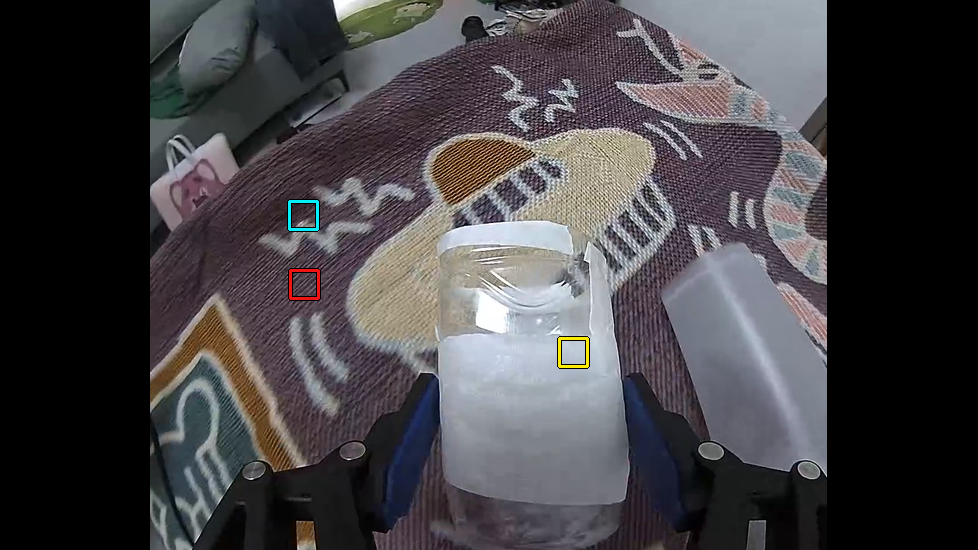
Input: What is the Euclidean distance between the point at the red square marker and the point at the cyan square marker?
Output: 4.5 centimetres
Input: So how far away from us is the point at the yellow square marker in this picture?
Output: 10.4 centimetres
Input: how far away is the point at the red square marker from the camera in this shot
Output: 19.2 centimetres
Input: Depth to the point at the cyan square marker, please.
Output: 20.3 centimetres
